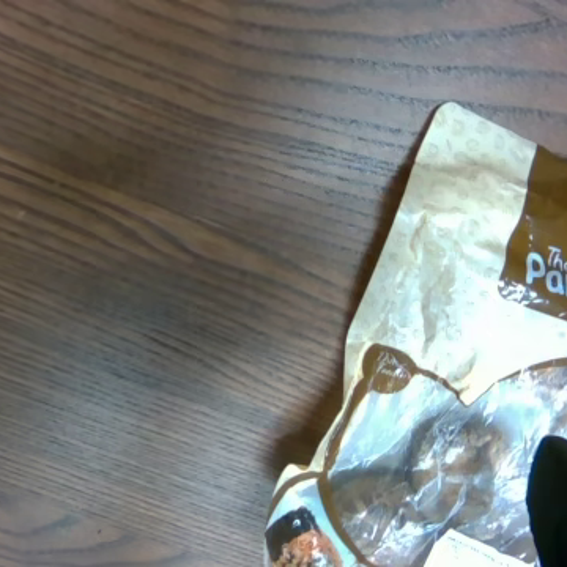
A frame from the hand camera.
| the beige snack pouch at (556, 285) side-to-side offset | 5 inches right |
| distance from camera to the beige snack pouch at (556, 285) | 8 inches |
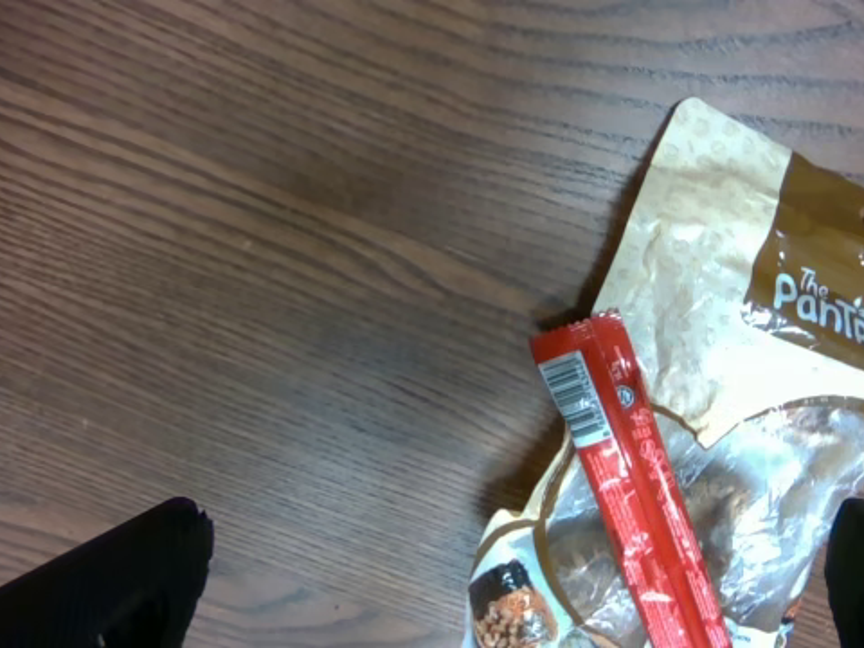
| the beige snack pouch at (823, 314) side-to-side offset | 4 inches right |
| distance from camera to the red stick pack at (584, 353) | 8 inches |
